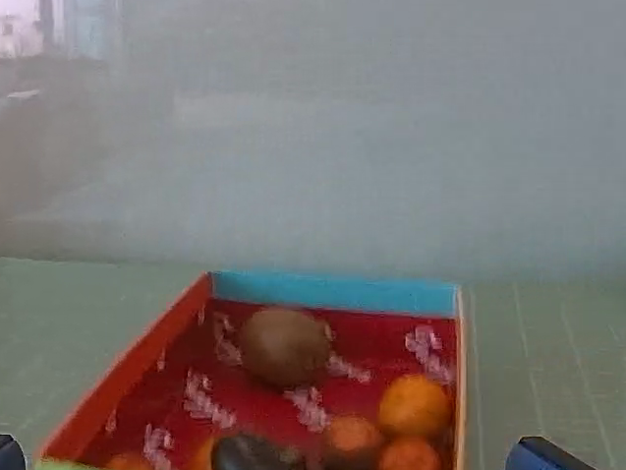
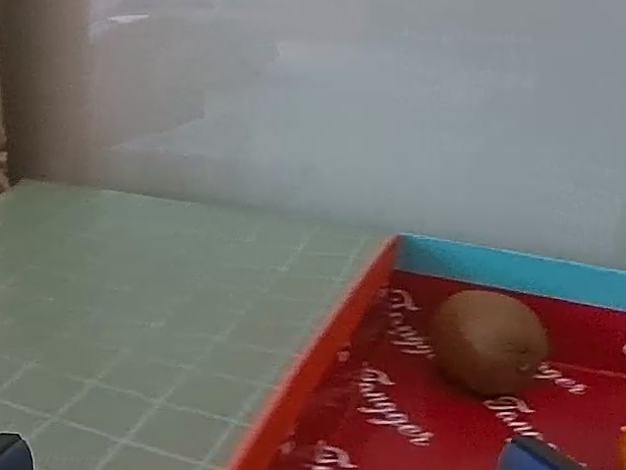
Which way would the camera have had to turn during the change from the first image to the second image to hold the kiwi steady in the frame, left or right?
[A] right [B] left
[A]
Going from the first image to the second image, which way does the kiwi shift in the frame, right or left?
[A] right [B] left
[A]
